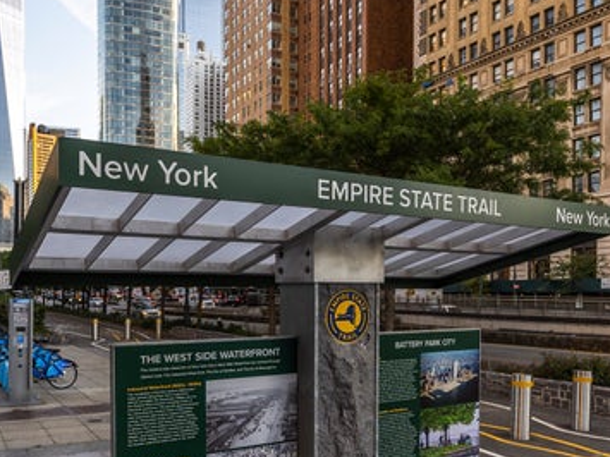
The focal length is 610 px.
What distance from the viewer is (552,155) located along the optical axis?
16.7 meters

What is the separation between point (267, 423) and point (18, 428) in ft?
32.2

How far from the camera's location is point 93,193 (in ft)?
8.95

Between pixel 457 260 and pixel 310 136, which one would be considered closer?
pixel 457 260

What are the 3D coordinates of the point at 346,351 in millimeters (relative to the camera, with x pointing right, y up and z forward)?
(250, -735, 3562)

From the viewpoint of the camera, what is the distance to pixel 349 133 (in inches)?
653

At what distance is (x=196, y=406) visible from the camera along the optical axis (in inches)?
126

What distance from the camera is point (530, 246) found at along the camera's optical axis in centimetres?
475

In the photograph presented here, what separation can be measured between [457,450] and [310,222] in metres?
2.13

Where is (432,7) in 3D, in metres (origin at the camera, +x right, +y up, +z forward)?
(14.56, 24.93, 70.46)

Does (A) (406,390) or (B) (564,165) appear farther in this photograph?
(B) (564,165)

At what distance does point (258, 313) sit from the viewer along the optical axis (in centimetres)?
5036

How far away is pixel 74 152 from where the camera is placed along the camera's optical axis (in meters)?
2.37

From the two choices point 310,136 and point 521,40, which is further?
point 521,40

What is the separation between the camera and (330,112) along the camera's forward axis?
1753 centimetres

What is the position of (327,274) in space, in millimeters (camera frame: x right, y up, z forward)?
(136, -271, 3540)

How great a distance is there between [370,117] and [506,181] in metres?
4.15

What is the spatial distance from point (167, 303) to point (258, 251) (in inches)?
2742

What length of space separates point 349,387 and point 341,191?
1.24 meters

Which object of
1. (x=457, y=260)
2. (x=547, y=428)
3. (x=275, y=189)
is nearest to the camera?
(x=275, y=189)

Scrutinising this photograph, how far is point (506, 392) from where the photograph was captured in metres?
14.9

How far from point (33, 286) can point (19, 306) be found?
10.6 meters

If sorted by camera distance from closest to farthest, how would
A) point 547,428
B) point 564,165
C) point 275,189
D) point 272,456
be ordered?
point 275,189 → point 272,456 → point 547,428 → point 564,165
